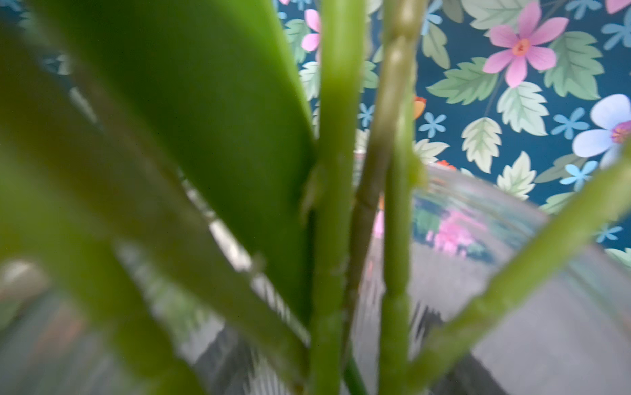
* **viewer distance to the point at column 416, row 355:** 74 millimetres.
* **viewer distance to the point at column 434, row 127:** 307 millimetres.
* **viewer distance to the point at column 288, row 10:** 301 millimetres.
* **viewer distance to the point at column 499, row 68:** 256 millimetres.
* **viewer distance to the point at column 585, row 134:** 247 millimetres.
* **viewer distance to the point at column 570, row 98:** 241 millimetres.
